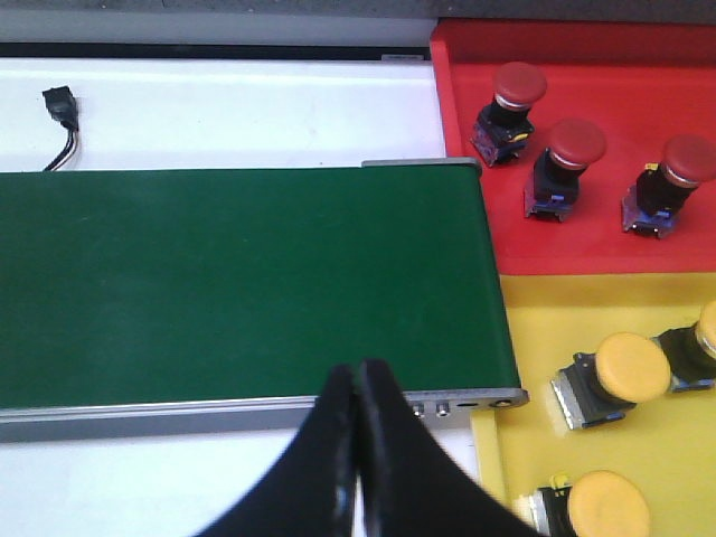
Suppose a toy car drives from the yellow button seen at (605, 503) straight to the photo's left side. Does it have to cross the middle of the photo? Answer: Yes.
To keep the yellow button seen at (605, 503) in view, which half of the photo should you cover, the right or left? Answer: Left.
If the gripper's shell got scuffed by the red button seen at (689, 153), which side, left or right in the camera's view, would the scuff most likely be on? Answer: Right.
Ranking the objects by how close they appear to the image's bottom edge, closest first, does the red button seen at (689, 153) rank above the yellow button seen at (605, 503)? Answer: No.
